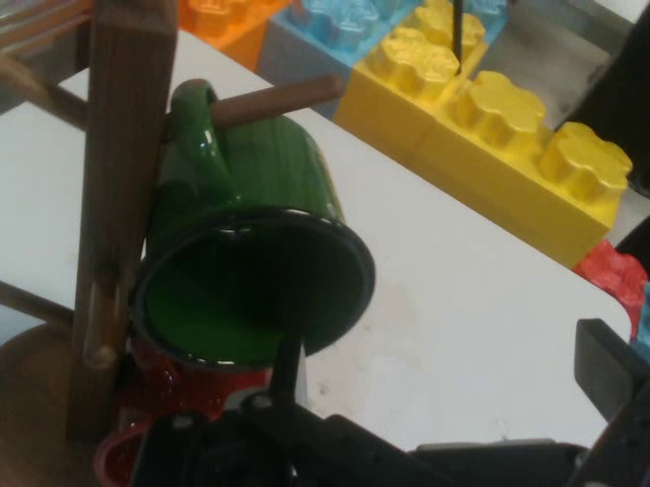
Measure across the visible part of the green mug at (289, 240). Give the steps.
Physical span ≈ 8.0 cm
Edge pixels: (152, 213), (370, 256)
Span in pixels = √((370 - 152)² + (256 - 213)²) = 222 px
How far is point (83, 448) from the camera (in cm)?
37.3
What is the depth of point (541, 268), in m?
0.640
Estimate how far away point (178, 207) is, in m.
0.212
